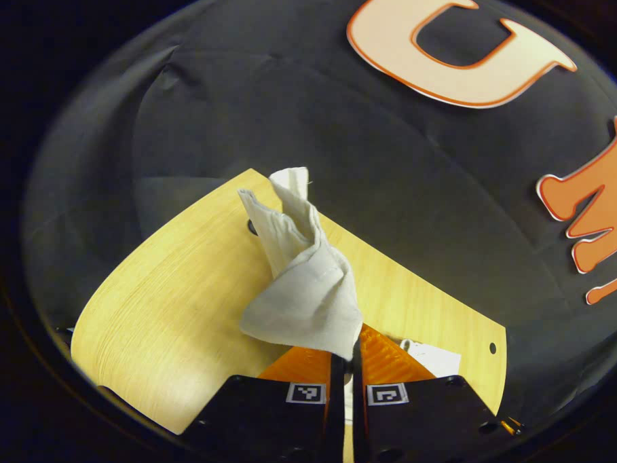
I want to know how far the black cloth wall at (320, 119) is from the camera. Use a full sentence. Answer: The z-distance from the camera to the black cloth wall at (320, 119) is 371 millimeters.
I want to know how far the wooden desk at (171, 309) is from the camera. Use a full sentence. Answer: The z-distance from the camera to the wooden desk at (171, 309) is 288 millimeters.
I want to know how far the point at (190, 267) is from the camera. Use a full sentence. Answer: The z-distance from the camera to the point at (190, 267) is 354 millimeters.
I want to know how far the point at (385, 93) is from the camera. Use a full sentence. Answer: The z-distance from the camera to the point at (385, 93) is 280 millimeters.
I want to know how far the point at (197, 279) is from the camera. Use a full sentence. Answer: The z-distance from the camera to the point at (197, 279) is 346 millimeters.
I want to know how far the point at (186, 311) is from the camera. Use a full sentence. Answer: The z-distance from the camera to the point at (186, 311) is 298 millimeters.
